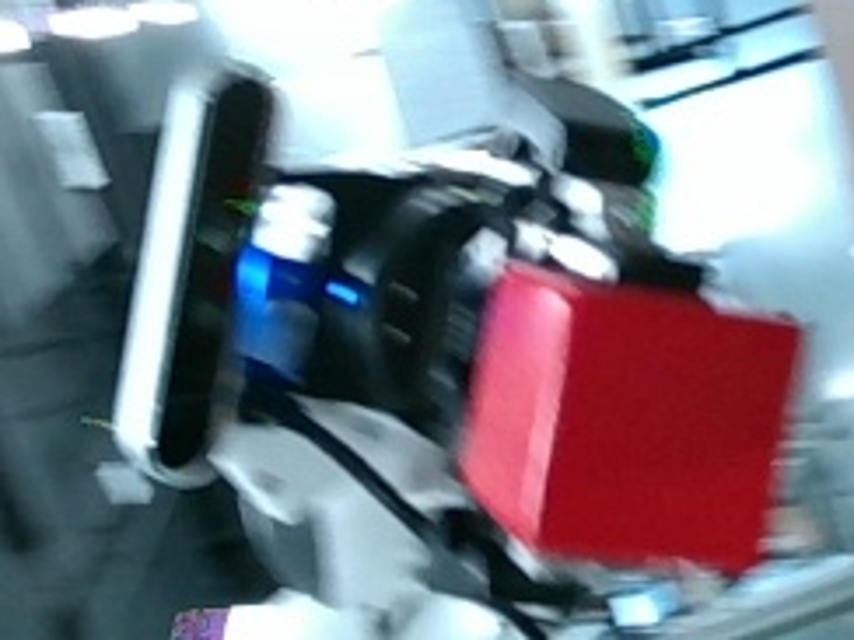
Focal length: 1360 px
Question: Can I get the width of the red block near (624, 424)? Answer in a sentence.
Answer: A grasp on the red block near (624, 424) requires a jaw opening of about 5 centimeters.

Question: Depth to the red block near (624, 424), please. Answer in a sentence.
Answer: The depth of the red block near (624, 424) is 20 centimeters.

